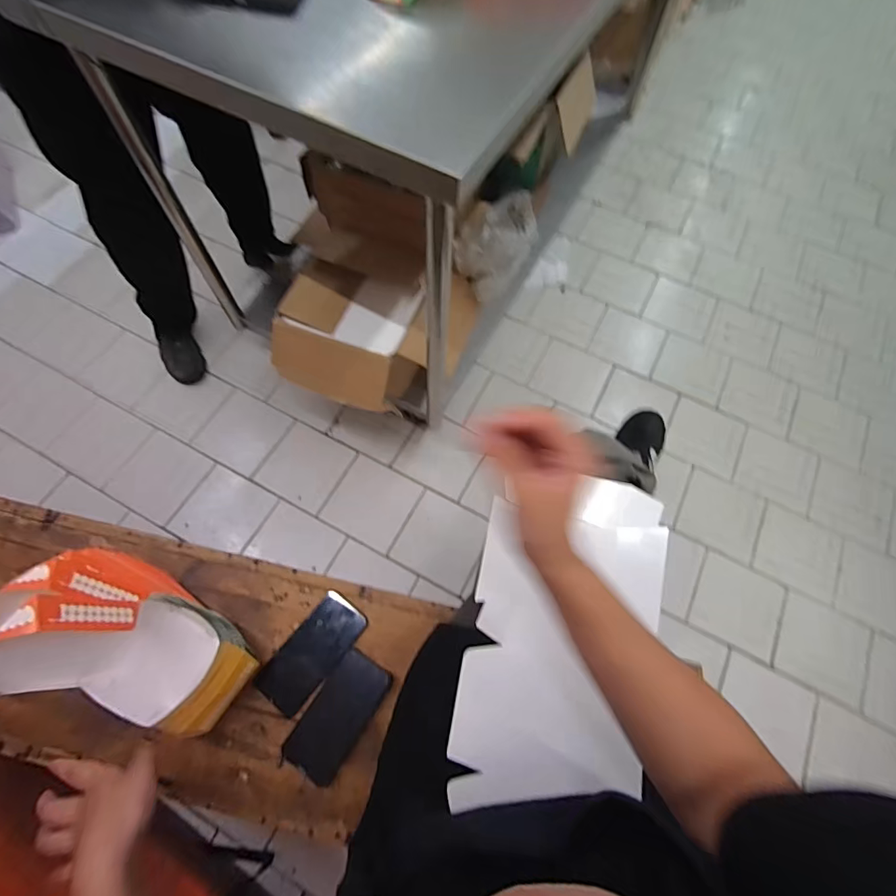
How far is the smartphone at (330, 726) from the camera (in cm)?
62.0
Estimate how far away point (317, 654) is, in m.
0.650
